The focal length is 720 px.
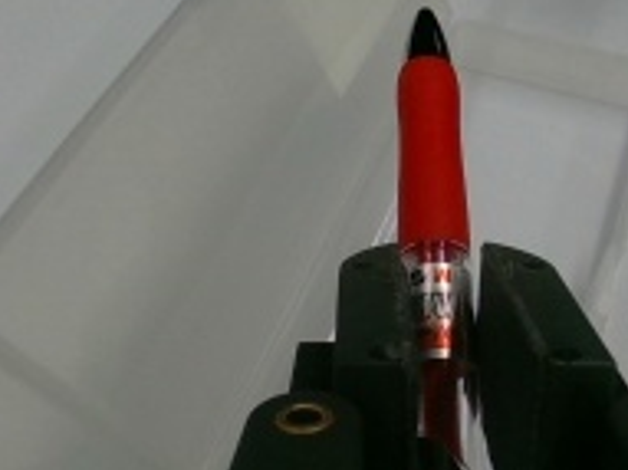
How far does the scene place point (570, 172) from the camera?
0.726 ft

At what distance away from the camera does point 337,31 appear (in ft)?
0.65

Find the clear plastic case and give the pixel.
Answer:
[172,241]

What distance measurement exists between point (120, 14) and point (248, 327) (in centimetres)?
17.0

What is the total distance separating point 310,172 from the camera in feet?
0.64

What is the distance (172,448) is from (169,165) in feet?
0.20

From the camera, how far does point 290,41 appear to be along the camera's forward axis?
182 mm

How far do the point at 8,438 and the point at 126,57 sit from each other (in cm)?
18.5

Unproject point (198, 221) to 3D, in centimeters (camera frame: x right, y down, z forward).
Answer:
(-2.5, -0.3, 15.9)

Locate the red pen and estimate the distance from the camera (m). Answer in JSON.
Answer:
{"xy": [432, 175], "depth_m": 0.107}

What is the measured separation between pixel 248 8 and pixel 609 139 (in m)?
0.13

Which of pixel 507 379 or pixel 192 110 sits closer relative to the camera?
pixel 507 379

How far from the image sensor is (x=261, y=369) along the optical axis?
0.611 ft

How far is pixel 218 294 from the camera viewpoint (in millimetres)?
166

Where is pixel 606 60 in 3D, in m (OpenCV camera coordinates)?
(0.104, -0.062, 0.248)

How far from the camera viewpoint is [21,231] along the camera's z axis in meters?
0.13

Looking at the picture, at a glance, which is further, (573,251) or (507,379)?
(573,251)

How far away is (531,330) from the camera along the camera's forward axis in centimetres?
7.6

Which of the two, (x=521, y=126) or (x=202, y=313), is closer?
(x=202, y=313)
